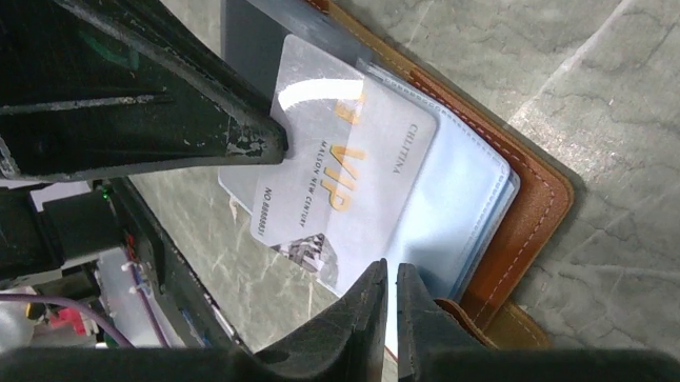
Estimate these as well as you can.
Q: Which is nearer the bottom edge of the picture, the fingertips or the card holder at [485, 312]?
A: the card holder at [485, 312]
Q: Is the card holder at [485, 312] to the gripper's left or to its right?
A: right
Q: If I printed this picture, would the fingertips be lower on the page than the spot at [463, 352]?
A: no
